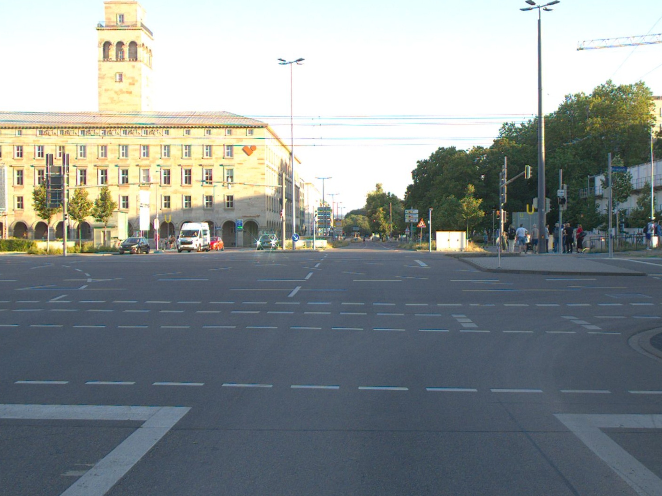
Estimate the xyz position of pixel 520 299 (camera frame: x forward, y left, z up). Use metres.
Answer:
(17.07, -4.33, -1.12)

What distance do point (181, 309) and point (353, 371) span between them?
7.23 m

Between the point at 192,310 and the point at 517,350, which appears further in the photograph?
the point at 192,310

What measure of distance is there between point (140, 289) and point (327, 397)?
1382 cm

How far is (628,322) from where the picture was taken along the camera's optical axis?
13282mm

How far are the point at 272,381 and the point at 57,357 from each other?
3111mm

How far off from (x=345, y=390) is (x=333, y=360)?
60.2 inches

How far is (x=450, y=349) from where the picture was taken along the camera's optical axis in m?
10.2

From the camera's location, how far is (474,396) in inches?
291

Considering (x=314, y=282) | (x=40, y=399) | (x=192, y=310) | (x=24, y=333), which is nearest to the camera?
(x=40, y=399)

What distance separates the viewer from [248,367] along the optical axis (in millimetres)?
8888

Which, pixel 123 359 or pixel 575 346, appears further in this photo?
pixel 575 346

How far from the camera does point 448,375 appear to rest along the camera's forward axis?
27.6 ft

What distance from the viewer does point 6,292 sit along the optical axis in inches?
774

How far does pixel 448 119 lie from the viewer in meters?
36.1

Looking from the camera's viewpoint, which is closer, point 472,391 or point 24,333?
point 472,391

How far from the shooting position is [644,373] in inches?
342

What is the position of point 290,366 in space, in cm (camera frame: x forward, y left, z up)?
(893, 47, -132)

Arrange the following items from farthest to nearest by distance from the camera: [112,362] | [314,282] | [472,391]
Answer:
[314,282]
[112,362]
[472,391]

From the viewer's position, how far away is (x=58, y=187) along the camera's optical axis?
62.0 metres

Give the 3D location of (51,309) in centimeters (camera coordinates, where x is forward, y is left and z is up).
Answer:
(1526, 549, -116)

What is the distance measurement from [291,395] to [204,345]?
345cm

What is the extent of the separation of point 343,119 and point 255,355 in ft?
90.1
